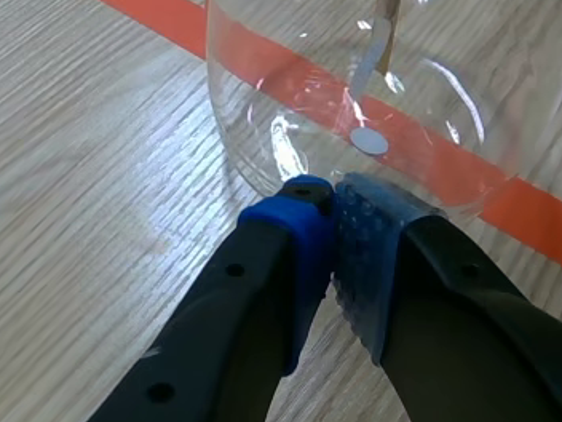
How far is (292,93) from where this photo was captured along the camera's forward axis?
19.9 centimetres

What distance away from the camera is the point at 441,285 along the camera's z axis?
0.09 meters

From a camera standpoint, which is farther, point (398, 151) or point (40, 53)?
point (40, 53)

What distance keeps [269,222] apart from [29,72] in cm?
14.2

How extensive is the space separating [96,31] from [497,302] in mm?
185

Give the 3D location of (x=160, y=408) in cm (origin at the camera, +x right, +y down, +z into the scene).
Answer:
(-1.2, 2.0, 6.6)

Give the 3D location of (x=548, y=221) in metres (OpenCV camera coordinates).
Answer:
(0.078, 0.003, 0.182)

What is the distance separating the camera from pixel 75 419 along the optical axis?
155mm

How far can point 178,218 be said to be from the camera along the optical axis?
0.18 metres

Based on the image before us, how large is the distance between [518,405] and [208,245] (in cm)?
11.6

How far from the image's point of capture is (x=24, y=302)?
0.558 ft

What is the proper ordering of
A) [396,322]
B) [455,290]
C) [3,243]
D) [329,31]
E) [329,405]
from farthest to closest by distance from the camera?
[329,31] → [3,243] → [329,405] → [396,322] → [455,290]

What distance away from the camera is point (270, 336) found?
0.313 feet

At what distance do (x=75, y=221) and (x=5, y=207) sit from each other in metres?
0.02

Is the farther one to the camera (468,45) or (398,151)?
(468,45)

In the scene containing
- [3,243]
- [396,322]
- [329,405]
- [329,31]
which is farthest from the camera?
[329,31]

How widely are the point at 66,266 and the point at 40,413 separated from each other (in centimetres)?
3.9

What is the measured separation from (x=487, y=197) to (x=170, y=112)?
0.10 metres

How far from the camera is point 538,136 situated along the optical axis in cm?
19.7

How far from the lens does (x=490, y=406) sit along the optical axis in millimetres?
79

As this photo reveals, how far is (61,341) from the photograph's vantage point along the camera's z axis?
0.541 ft

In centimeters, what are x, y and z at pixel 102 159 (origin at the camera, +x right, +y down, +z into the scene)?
(-5.5, -1.6, 19.4)
